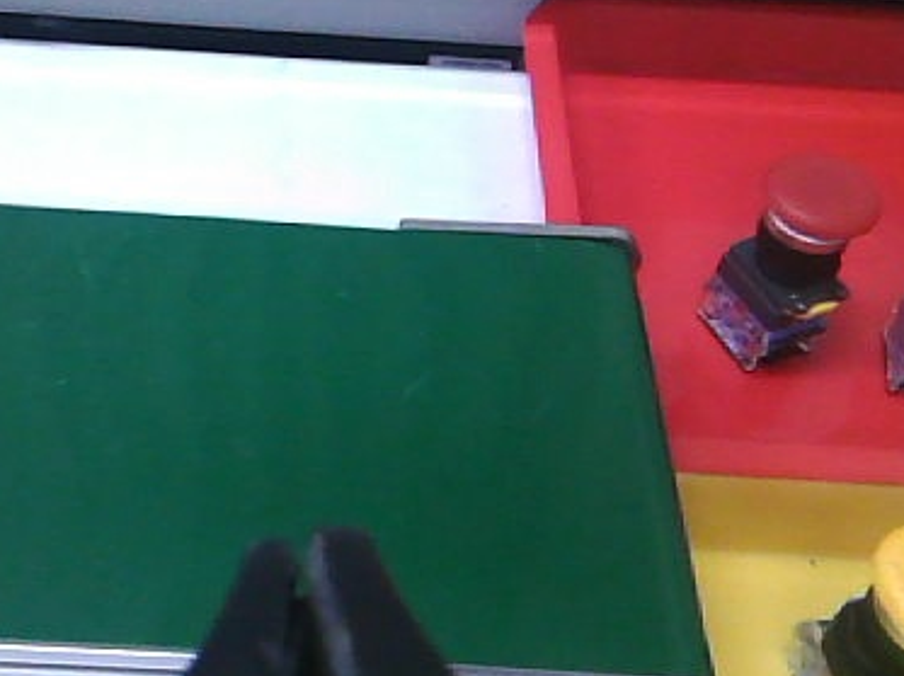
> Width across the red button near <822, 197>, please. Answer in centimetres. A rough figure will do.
3 cm
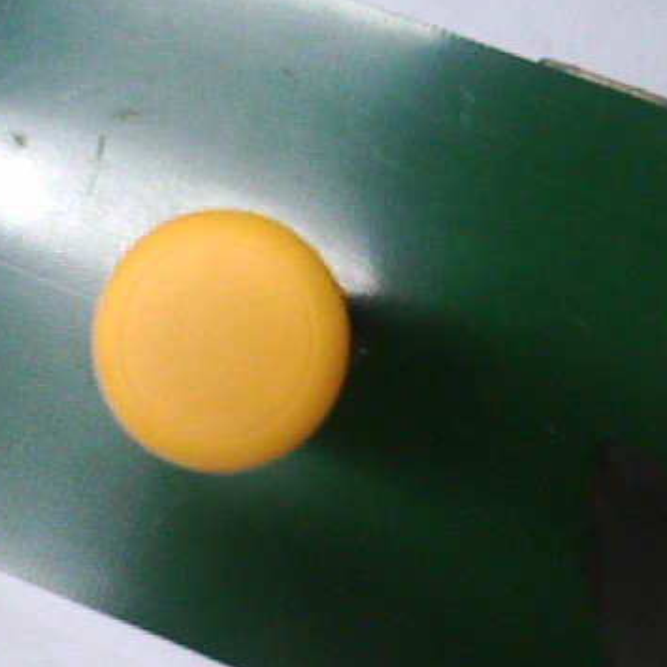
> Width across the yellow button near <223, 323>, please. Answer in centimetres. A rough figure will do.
3 cm
